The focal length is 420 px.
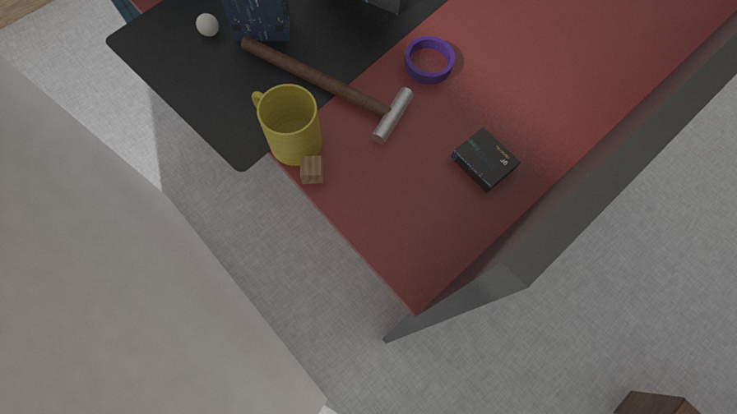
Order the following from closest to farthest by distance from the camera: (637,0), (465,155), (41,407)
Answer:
(41,407) → (465,155) → (637,0)

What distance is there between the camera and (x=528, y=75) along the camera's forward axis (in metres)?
0.791

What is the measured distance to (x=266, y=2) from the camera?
0.710 m

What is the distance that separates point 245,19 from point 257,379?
63.1cm

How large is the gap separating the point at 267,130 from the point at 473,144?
342 millimetres

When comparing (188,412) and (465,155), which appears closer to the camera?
(188,412)

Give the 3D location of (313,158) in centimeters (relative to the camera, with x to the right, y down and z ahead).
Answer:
(-9.0, -8.0, 68.1)

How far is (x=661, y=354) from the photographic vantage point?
1.355m

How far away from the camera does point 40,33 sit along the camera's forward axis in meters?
1.713

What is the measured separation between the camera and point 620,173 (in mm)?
263

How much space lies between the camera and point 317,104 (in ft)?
2.472

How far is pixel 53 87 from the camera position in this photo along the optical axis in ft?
5.341

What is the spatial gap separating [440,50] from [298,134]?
0.359m

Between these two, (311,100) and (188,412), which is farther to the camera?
(311,100)

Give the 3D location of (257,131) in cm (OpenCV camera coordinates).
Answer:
(-19.5, -13.3, 73.1)

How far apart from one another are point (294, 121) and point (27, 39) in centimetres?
168.1

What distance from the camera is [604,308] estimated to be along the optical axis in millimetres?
1400
